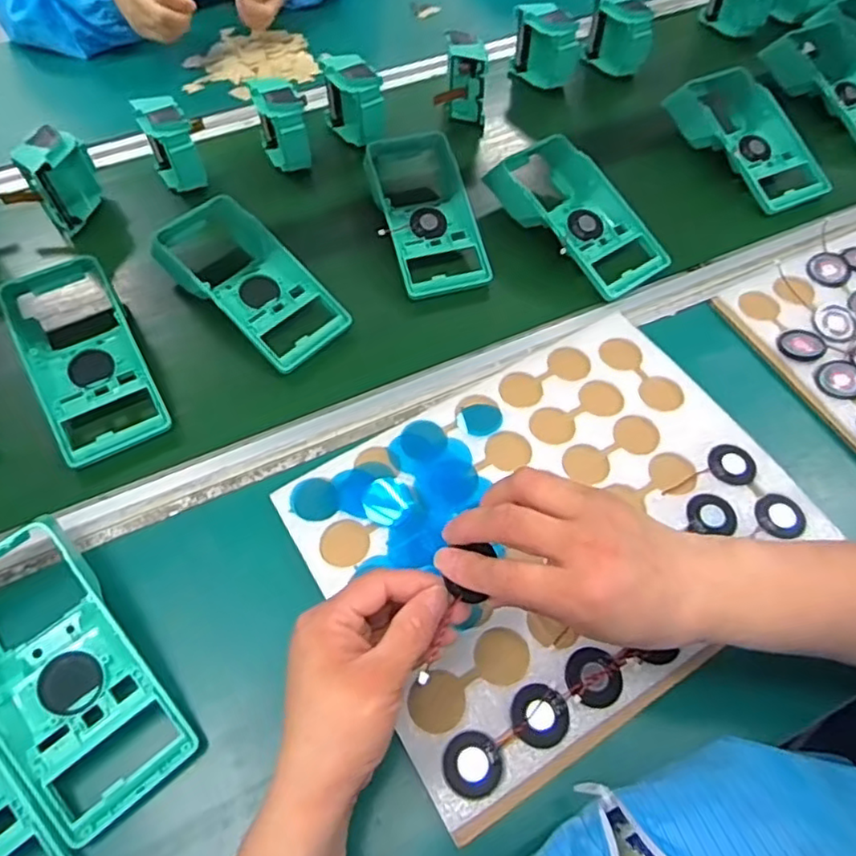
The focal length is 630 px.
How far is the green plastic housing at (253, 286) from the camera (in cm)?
55.6
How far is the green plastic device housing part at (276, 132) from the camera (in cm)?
65.2
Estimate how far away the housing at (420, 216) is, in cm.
61.6
